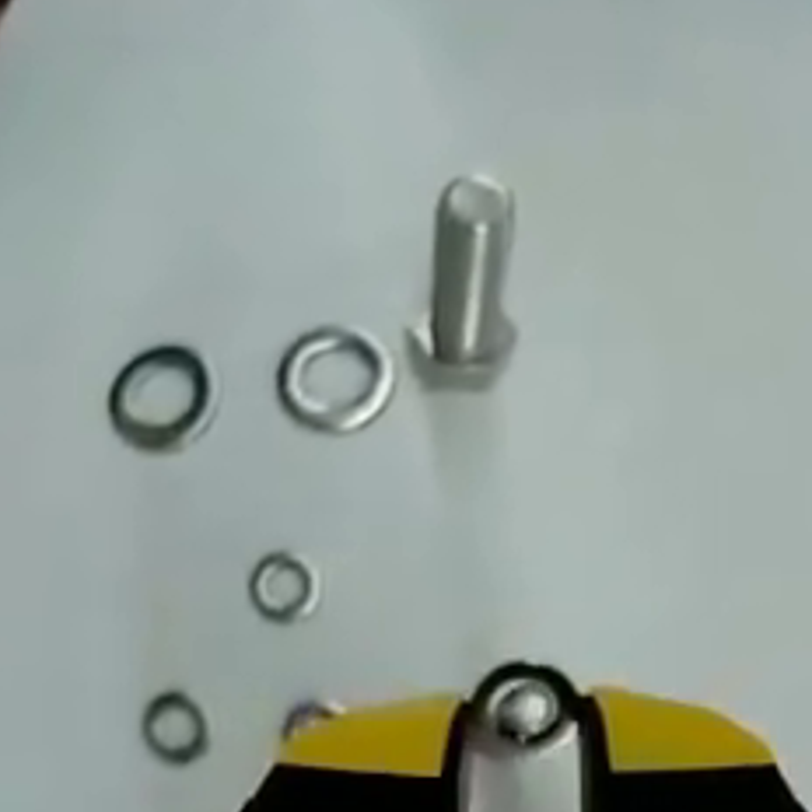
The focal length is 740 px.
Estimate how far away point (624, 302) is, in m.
0.248
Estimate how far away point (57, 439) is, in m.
0.202
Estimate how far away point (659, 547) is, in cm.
20.3
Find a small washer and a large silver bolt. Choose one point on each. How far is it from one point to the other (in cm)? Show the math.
Small washer: pixel (334, 341), depth ≈ 22.9 cm
Large silver bolt: pixel (463, 341), depth ≈ 21.2 cm
Offset in the image plane ≈ 4.1 cm
Depth offset = 22.9 - 21.2 = 1.7 cm
Distance = √(offset in the image plane² + depth offset²) = √(4.1² + 1.7²) = 4.4 cm
